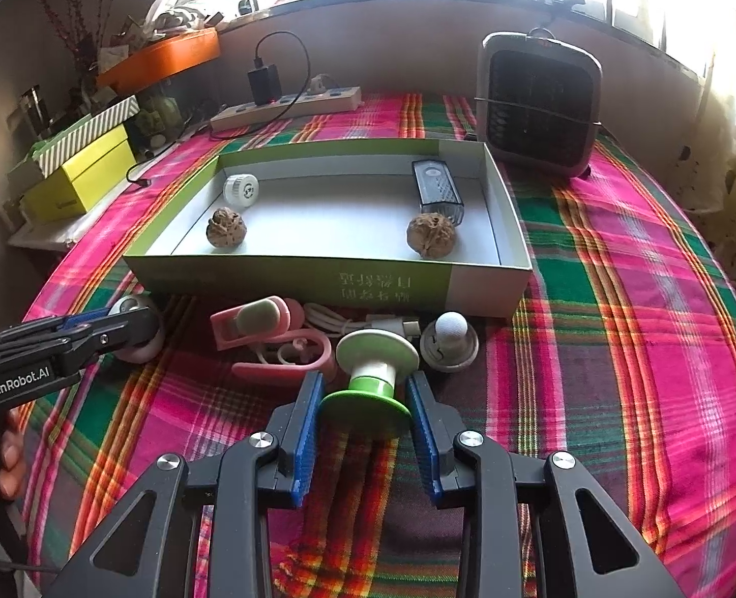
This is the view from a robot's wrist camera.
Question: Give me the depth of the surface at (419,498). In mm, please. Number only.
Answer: 101

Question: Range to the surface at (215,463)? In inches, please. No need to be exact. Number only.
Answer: 3

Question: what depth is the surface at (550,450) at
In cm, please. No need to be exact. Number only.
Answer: 11

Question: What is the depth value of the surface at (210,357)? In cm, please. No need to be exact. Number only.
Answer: 15

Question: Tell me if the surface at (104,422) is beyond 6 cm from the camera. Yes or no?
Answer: Yes.

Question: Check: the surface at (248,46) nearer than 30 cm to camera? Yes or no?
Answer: No.

